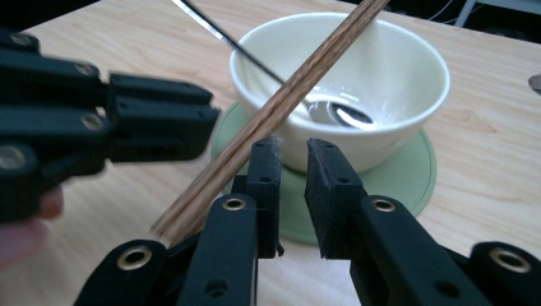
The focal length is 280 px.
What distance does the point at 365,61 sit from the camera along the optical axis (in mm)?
201

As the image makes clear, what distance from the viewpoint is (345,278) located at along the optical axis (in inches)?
5.72

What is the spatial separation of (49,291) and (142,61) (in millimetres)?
223

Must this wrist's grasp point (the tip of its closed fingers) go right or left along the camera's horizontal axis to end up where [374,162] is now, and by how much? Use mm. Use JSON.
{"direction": "right", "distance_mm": 50}

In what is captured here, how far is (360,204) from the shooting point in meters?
0.072

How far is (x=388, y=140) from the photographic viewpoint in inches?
5.10

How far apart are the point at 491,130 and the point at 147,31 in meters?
0.368

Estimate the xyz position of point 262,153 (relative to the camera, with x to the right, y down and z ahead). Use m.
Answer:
(-0.002, 0.000, 0.089)

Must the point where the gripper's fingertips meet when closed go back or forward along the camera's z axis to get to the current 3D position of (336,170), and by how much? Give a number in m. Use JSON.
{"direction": "back", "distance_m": 0.032}

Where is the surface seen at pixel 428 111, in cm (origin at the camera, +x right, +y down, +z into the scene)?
(7.3, -1.9, 12.7)

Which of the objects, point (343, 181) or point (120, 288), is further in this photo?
point (343, 181)

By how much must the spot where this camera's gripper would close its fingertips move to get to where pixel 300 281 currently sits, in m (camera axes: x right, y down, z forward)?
(0.007, 0.061, 0.033)

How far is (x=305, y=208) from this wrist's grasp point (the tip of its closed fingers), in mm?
64

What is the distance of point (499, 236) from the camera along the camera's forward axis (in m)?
0.159

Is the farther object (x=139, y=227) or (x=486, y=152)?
(x=486, y=152)

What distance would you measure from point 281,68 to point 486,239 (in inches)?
6.66

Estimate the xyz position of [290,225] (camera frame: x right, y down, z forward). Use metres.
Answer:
(0.012, 0.042, 0.162)

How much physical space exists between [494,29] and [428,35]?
5.169ft

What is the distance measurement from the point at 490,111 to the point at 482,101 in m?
0.014

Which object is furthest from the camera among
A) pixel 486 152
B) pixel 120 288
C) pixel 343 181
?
pixel 486 152

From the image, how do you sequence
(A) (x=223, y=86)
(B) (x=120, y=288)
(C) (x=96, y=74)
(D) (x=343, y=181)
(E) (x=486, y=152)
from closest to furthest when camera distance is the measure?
(B) (x=120, y=288)
(D) (x=343, y=181)
(C) (x=96, y=74)
(E) (x=486, y=152)
(A) (x=223, y=86)

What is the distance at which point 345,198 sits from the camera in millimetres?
74

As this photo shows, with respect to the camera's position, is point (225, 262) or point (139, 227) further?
point (139, 227)

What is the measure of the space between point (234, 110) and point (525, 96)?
0.256 metres

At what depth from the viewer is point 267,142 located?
9.7cm

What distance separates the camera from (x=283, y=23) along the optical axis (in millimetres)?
194

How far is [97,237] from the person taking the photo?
16.3 cm
